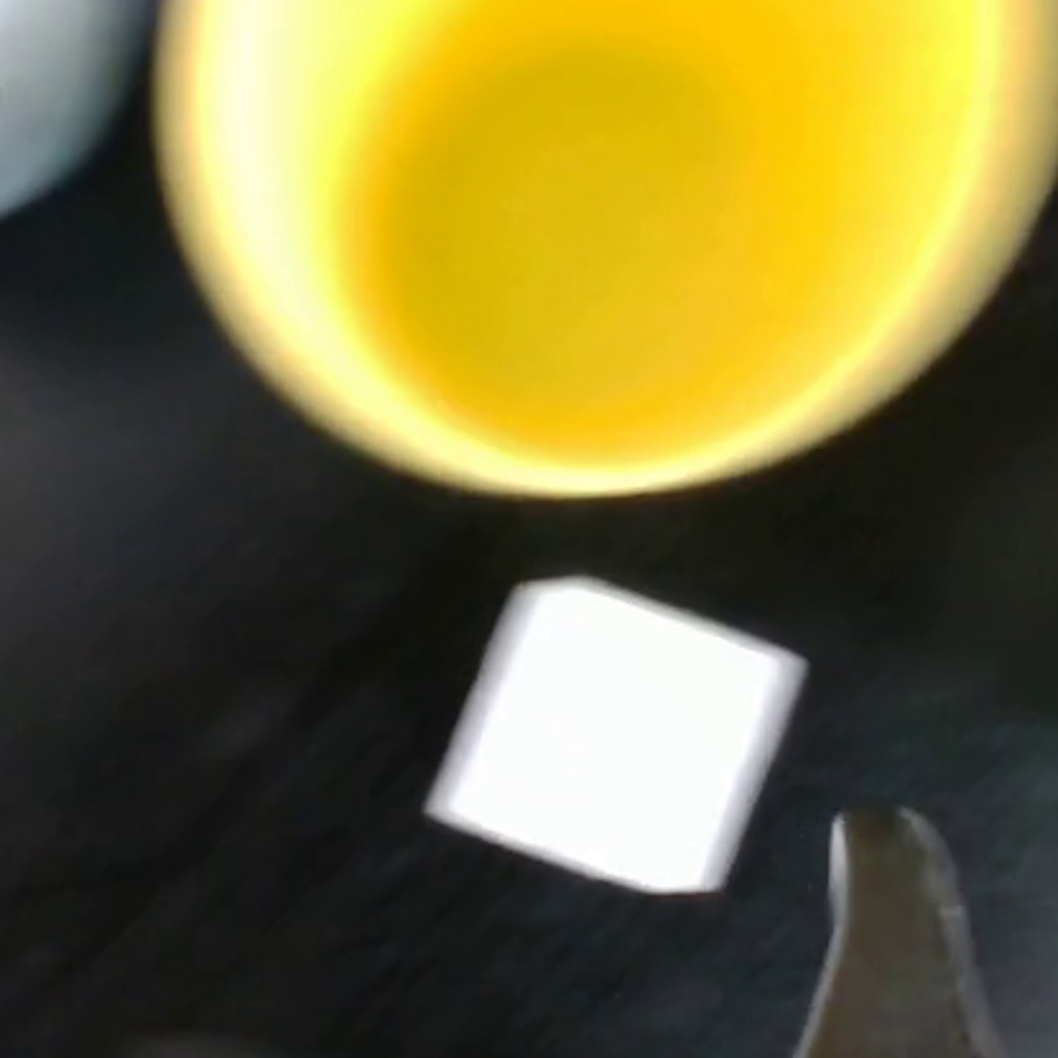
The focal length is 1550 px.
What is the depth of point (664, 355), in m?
0.220
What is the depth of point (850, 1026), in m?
0.083
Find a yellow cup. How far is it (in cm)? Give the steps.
Position in the image: (579, 200)
Edges: (172, 200), (1038, 200)
Size in pixels = 1038 - 172 = 866 px
True size ≈ 13.1 cm
Depth = focal length · true size / size in pixels = 1550 · 13.1 / 866 = 23.4 cm
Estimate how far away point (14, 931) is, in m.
0.230
